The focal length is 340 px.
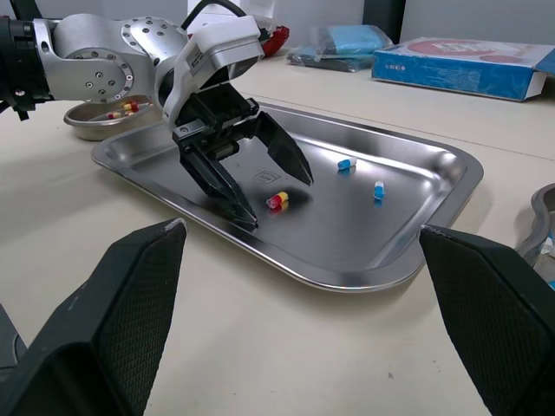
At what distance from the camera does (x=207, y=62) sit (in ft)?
0.719

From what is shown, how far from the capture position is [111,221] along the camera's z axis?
262 millimetres

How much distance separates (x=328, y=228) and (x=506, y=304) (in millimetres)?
180

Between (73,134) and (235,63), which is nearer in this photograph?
(235,63)

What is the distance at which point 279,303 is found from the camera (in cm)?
18.8

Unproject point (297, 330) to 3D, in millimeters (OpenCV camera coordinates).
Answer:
(10, 62, 172)

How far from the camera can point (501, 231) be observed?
230 mm

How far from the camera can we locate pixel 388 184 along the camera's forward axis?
0.957 feet

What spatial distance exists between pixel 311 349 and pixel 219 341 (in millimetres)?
46

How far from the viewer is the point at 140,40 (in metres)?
0.285

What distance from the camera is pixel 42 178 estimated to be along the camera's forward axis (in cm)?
32.9

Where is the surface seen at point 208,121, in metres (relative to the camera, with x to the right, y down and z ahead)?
(-0.053, -0.068, 0.261)

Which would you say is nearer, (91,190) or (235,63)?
(235,63)

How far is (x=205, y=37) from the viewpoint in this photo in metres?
0.209

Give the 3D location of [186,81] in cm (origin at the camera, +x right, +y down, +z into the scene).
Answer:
(-6.5, -9.3, 24.2)

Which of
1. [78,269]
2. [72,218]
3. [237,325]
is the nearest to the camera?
[237,325]

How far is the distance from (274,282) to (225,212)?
3.12 inches

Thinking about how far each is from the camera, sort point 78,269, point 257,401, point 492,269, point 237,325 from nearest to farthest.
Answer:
point 492,269 < point 257,401 < point 237,325 < point 78,269

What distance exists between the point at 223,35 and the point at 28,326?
20.4 centimetres

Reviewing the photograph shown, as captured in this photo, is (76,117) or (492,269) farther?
(76,117)

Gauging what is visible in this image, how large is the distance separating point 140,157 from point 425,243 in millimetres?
323

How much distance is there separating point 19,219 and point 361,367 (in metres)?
0.280

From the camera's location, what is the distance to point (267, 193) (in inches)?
11.32
